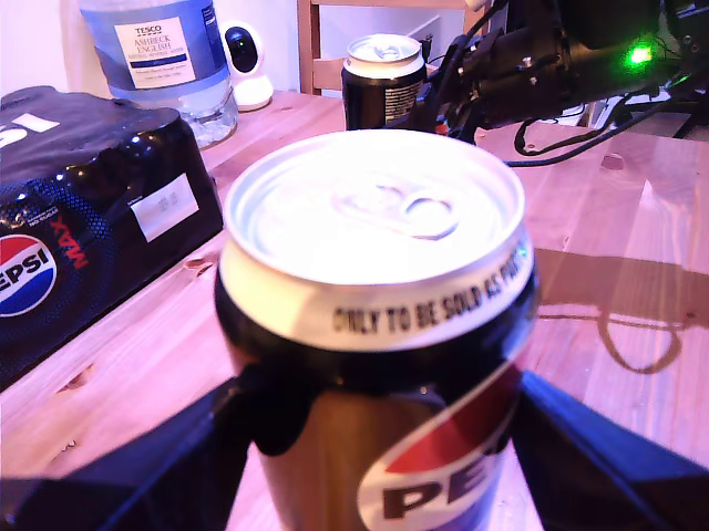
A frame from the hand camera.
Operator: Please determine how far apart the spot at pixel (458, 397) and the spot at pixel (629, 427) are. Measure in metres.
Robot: approx. 0.273 m
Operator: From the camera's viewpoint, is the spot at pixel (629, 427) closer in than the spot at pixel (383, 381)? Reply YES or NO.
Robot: NO
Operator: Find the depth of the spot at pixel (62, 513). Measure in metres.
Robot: approx. 0.061 m
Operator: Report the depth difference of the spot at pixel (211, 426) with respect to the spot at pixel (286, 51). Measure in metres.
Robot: approx. -0.804 m
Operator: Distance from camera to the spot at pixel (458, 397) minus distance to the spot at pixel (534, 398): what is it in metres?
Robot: approx. -0.022 m
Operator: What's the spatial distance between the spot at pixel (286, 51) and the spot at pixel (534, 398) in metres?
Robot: approx. 0.919 m
